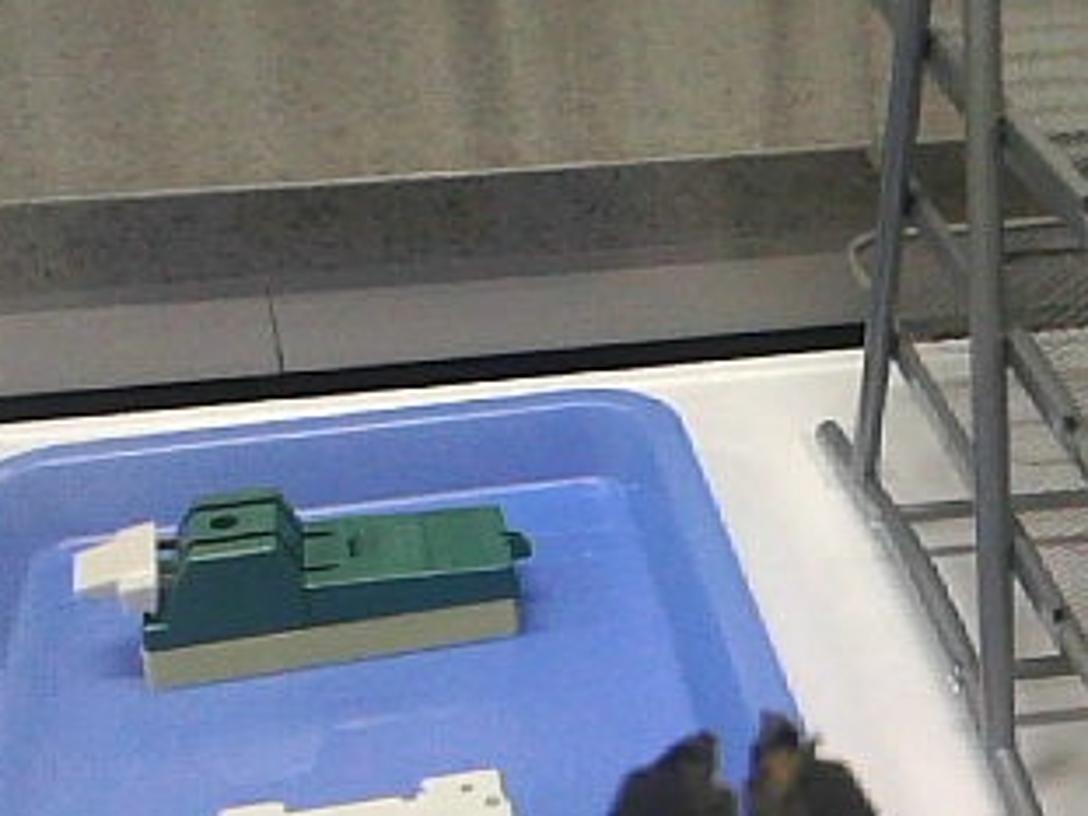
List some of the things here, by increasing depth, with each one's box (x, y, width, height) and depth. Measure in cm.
green plastic part: [143, 490, 389, 189]; 53.9 cm
white plastic part: [73, 522, 88, 91]; 54.6 cm

